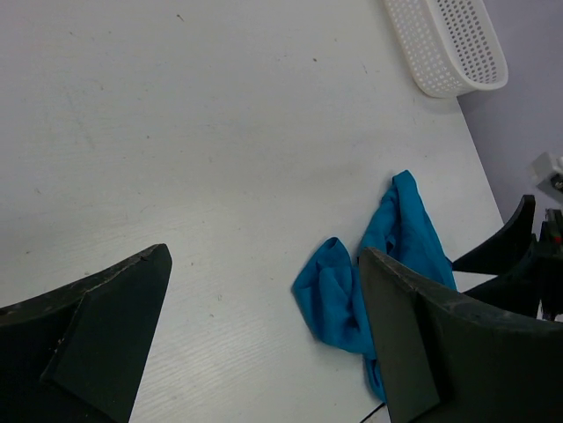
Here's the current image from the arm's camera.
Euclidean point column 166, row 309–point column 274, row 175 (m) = 0.200
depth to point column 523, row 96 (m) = 0.689
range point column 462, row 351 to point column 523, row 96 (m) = 0.822
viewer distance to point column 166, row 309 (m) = 0.326
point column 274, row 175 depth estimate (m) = 0.428
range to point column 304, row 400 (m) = 0.381
